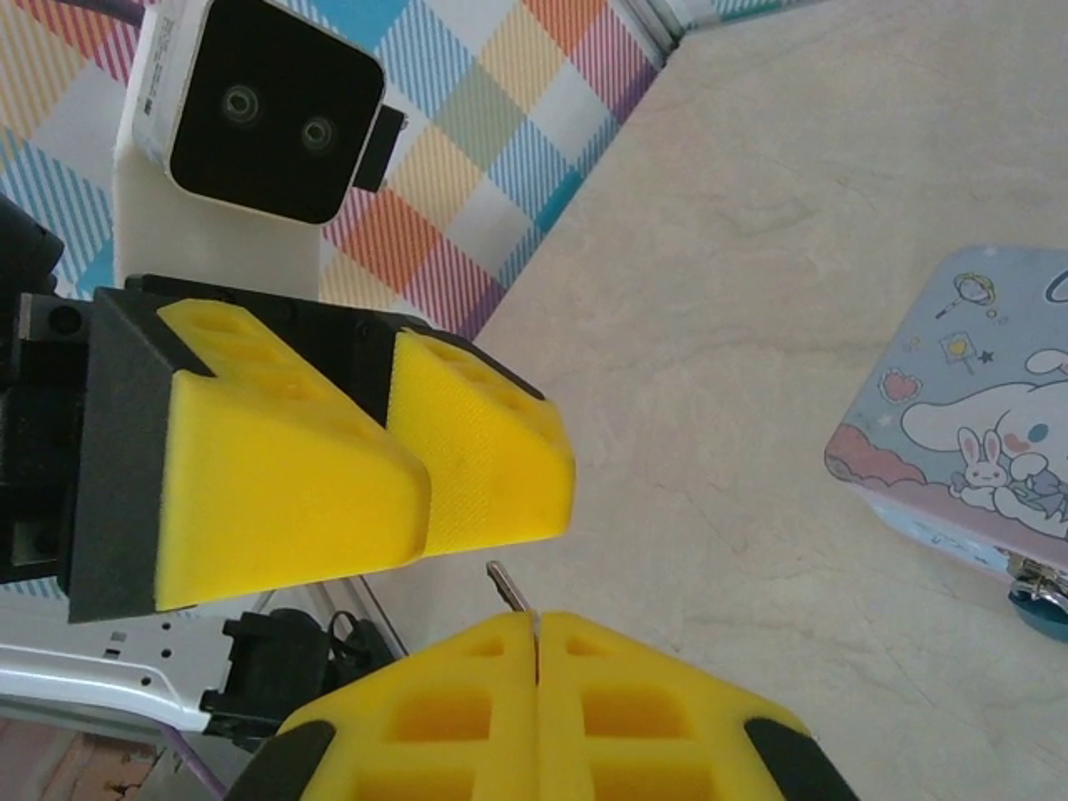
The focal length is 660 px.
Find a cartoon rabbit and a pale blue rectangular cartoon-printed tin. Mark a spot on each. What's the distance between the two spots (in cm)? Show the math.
Cartoon rabbit: pixel (973, 484), depth: about 25.3 cm
Pale blue rectangular cartoon-printed tin: pixel (952, 441), depth: about 26.7 cm
Difference in the image plane: about 1.6 cm
Depth difference = 26.7 - 25.3 = 1.4 cm
Distance = sqrt(difference in the image plane^2 + depth difference^2) = sqrt(1.6^2 + 1.4^2) = 2.1 cm
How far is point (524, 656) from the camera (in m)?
0.077
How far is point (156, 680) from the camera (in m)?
0.398
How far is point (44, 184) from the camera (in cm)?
56.3
